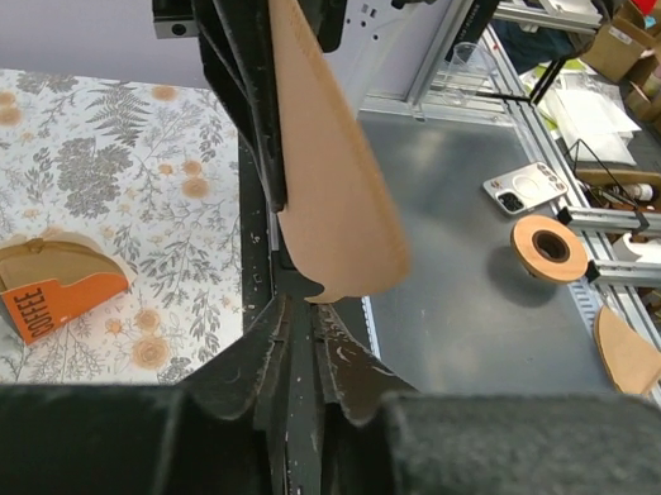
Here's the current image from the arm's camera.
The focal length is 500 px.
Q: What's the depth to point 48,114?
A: Approximately 73.1 centimetres.
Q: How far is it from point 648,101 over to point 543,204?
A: Approximately 244.7 centimetres.
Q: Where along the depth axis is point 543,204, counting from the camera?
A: Approximately 88.0 centimetres.
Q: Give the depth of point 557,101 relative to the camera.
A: Approximately 254.1 centimetres.
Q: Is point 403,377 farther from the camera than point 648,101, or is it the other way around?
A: Point 648,101.
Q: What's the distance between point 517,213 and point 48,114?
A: Approximately 76.9 centimetres.
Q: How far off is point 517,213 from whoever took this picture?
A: Approximately 84.4 centimetres.
